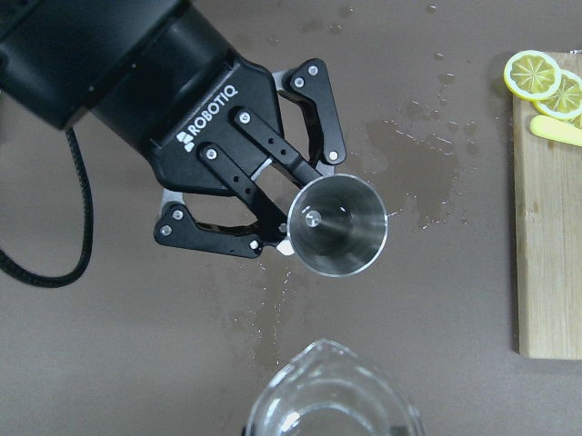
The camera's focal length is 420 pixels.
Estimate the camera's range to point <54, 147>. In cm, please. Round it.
That's 46 centimeters.
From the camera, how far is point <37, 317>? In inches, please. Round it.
17 inches, roughly.
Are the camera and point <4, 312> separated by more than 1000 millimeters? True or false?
false
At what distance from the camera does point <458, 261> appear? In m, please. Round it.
Estimated at 0.45 meters.
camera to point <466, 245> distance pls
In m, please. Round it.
About 0.45 meters from the camera.
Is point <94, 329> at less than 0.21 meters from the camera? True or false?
false
